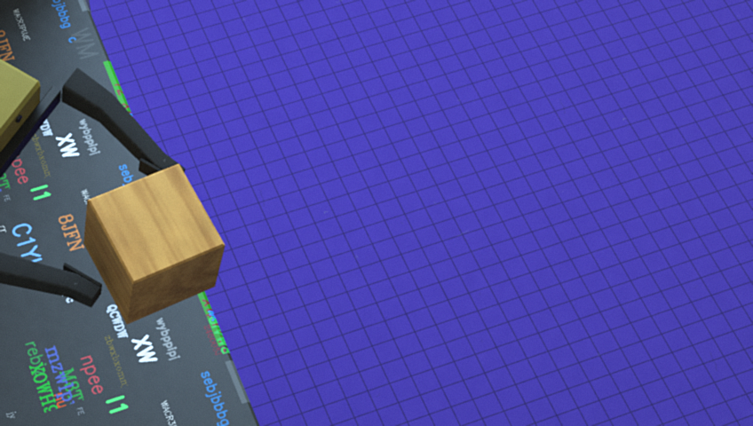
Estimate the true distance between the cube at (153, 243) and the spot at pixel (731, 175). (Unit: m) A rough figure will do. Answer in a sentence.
The straight-line distance between the cube at (153, 243) and the spot at pixel (731, 175) is 1.2 m.

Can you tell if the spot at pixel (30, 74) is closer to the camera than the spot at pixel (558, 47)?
Yes.

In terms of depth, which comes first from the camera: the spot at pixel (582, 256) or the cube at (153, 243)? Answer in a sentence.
Out of the spot at pixel (582, 256) and the cube at (153, 243), closest to the camera is the cube at (153, 243).

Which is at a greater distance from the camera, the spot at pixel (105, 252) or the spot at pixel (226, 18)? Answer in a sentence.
Of the spot at pixel (105, 252) and the spot at pixel (226, 18), the camera is farther from the spot at pixel (226, 18).

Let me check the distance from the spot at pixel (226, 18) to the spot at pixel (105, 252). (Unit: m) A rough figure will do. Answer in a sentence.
The estimated distance from the spot at pixel (105, 252) to the spot at pixel (226, 18) is 1.3 m.

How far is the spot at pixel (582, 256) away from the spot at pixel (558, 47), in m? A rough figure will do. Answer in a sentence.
The distance separating the spot at pixel (582, 256) and the spot at pixel (558, 47) is roughly 0.3 m.

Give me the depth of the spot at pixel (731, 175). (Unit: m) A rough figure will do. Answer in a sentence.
From the viewpoint of this photo, the spot at pixel (731, 175) is 2.1 m away.

